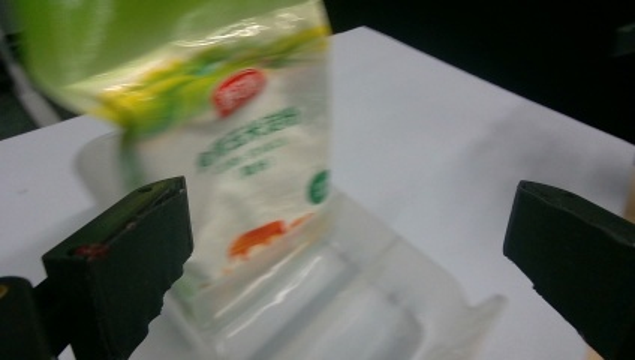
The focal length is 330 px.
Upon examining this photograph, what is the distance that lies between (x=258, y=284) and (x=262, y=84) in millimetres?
148

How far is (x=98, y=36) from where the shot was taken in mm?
115

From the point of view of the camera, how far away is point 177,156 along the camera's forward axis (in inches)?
5.74

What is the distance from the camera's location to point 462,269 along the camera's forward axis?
281 millimetres

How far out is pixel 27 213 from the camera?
26.6 centimetres

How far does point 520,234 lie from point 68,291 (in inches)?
3.83

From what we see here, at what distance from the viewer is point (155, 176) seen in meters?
0.140

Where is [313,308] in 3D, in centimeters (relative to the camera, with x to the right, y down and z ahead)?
(-0.3, 9.4, 24.0)

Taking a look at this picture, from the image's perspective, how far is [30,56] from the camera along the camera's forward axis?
0.351ft

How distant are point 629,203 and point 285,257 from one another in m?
0.439

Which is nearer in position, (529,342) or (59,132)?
(529,342)

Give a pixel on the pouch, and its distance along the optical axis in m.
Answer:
(247, 141), 0.179 m

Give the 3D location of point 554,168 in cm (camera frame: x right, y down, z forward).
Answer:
(29.6, -1.5, 40.3)

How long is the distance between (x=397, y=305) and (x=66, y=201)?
0.291 metres

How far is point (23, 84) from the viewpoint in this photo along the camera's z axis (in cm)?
133.2

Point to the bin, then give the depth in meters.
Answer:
[337,300], 0.246 meters

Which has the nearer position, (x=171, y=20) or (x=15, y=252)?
(x=171, y=20)

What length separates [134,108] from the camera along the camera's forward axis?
12.1 cm

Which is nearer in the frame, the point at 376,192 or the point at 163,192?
the point at 163,192
